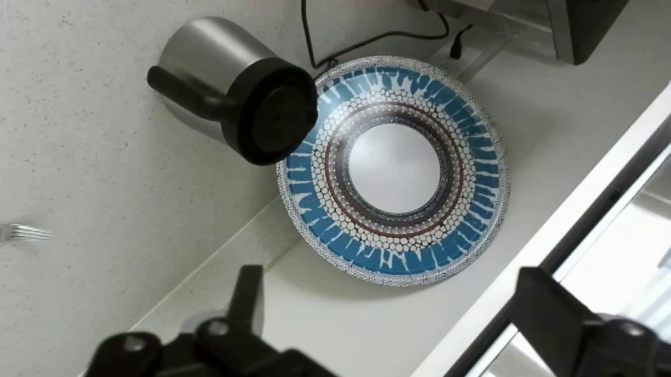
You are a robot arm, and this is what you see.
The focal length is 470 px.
[request] Determine the physical width of the black-lidded steel jug. (in centimetres) Answer in a sentence.
[reply] The width of the black-lidded steel jug is 13.0 cm.
[request] What is the direct line distance between the microwave seen at (588, 25) and the counter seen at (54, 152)? (in centimetres) Answer in a sentence.
[reply] A straight line from the microwave to the counter would be 77.4 cm long.
[request] distance between the black-lidded steel jug seen at (238, 83) and the blue-ringed plate seen at (395, 168)? (in centimetres) Answer in a sentence.
[reply] The black-lidded steel jug and the blue-ringed plate are 39.6 cm apart.
[request] Which of these two is further from the camera: the blue-ringed plate, the counter? Answer in a sentence.
[reply] Of the blue-ringed plate and the counter, the camera is farther from the blue-ringed plate.
[request] The length of the black-lidded steel jug is what? (in centimetres) Answer in a sentence.
[reply] The physical length of the black-lidded steel jug comes to roughly 21.6 cm.
